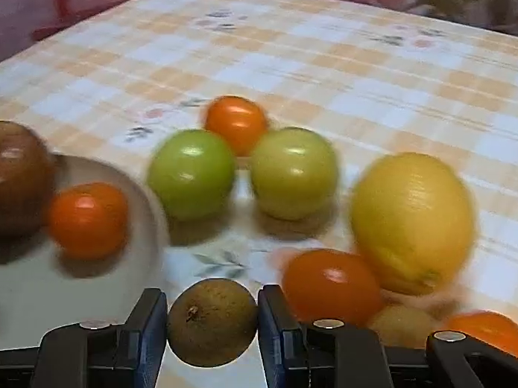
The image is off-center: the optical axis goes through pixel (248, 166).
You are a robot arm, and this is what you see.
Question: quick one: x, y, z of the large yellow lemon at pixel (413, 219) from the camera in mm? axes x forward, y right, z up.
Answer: (203, 77, -19)

